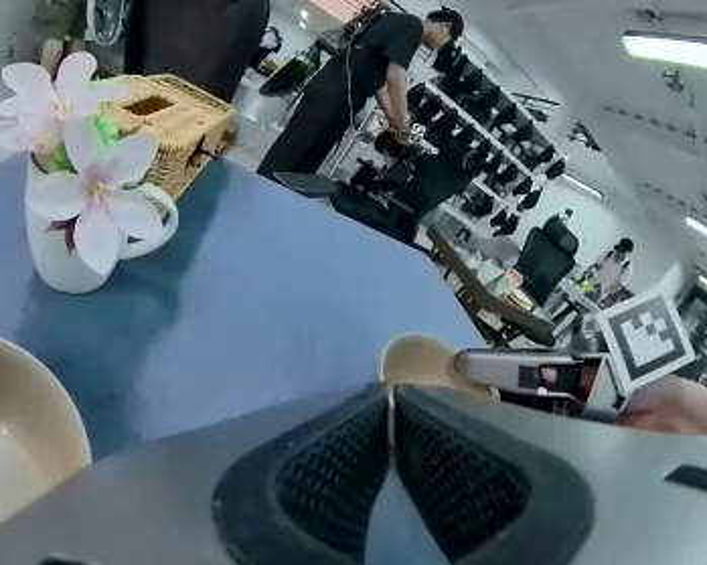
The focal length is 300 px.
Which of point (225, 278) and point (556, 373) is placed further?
point (225, 278)

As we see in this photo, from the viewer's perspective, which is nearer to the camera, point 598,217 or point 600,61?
point 600,61

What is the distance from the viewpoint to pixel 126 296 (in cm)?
21.8

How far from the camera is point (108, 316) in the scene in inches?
7.73

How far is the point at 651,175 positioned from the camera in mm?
2893

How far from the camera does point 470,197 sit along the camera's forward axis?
9.944 feet

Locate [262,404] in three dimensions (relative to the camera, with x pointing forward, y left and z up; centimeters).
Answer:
(22.5, 6.8, -9.2)

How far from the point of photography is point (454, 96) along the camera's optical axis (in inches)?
90.14

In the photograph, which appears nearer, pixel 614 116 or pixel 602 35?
pixel 602 35

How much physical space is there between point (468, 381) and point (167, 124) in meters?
0.364

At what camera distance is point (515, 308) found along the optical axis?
1230 mm

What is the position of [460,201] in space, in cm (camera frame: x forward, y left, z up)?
(306.3, -115.1, 85.6)

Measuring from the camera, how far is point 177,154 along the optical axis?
0.782ft

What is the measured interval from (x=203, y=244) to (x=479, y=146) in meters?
2.852

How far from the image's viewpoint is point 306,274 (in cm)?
39.1

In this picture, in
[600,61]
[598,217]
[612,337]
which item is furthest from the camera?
[598,217]

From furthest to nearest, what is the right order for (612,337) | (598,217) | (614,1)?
(598,217), (614,1), (612,337)

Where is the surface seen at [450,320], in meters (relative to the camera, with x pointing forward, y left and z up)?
(0.522, -0.169, -0.070)

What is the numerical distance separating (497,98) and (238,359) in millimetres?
2932

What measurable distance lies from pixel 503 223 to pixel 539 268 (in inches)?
44.72

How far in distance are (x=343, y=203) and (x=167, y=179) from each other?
1523 millimetres

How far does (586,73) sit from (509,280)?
10.511ft

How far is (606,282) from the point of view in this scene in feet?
9.816
